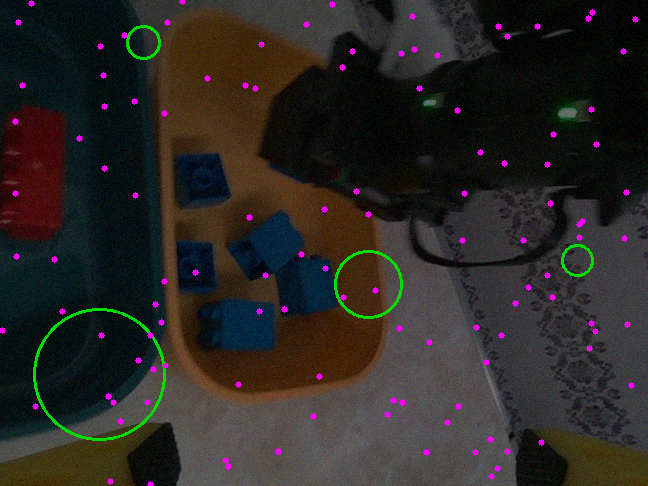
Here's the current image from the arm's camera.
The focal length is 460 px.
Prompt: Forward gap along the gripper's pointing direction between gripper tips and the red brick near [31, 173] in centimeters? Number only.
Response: 16.1

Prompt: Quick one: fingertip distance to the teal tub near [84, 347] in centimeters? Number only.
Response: 22.3

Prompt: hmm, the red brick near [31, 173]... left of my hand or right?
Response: left

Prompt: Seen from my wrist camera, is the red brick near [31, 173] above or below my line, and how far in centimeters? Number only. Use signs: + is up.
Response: 2.0

